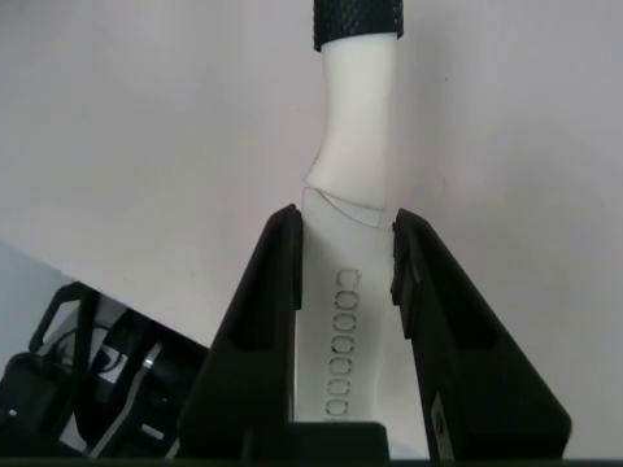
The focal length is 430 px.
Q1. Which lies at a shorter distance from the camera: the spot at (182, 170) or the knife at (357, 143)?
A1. The knife at (357, 143).

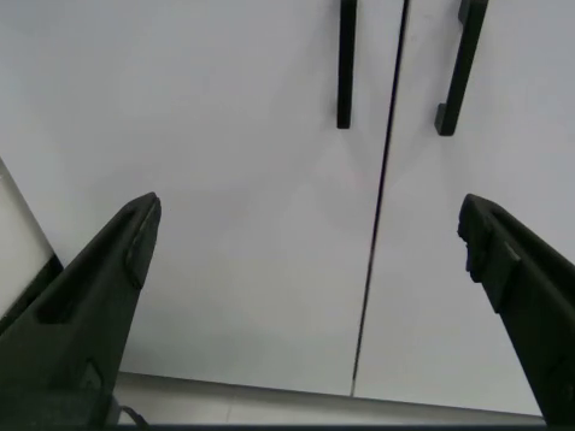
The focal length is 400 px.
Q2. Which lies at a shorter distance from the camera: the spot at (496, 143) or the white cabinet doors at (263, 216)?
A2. The spot at (496, 143).

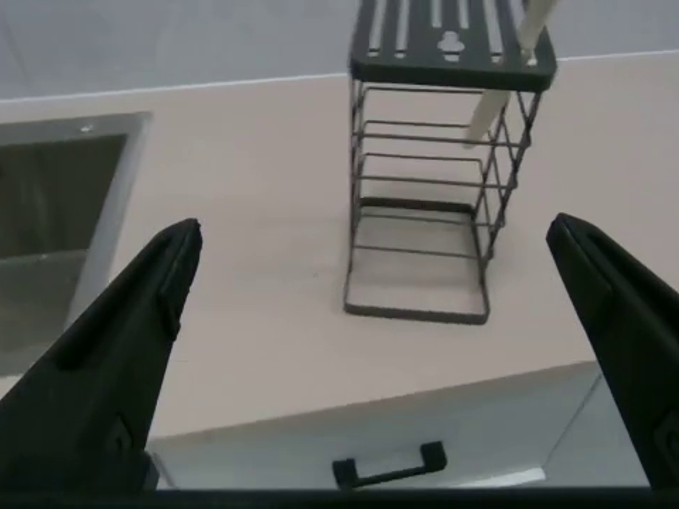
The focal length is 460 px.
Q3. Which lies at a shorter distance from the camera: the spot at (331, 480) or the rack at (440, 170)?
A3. The spot at (331, 480).

